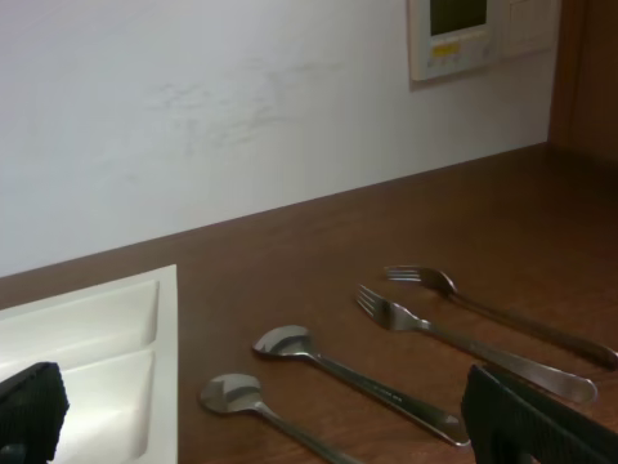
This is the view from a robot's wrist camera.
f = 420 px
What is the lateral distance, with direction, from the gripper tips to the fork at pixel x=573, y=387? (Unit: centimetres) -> Right 21 cm
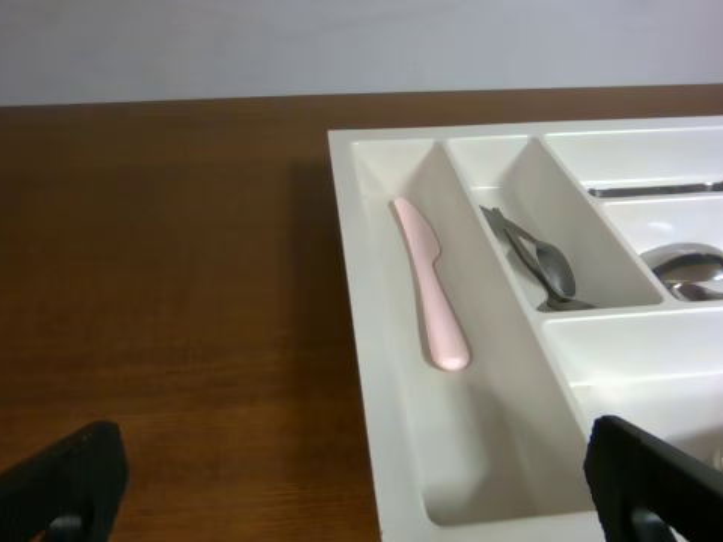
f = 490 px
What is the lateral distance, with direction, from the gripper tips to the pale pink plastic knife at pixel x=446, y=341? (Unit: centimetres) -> Right 5 cm
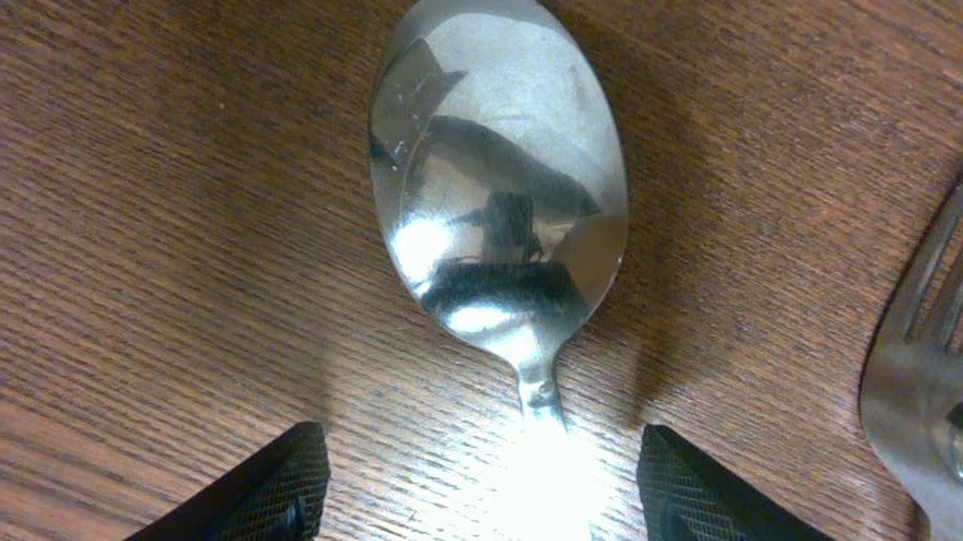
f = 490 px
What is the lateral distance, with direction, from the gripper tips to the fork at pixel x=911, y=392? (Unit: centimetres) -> Right 9 cm
